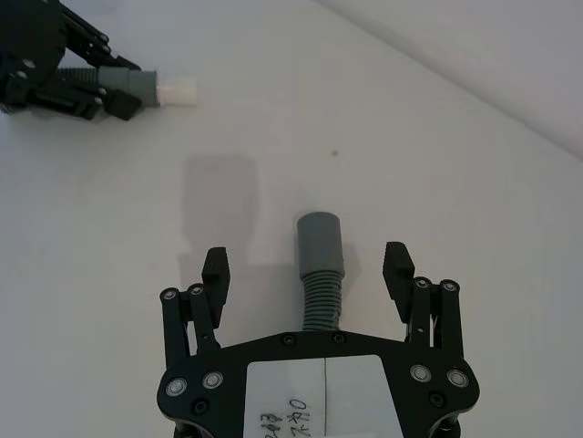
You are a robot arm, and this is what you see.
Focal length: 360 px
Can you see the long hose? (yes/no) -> yes
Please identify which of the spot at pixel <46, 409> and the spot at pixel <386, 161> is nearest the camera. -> spot at pixel <46, 409>
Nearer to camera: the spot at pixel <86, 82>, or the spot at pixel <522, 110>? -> spot at pixel <86, 82>
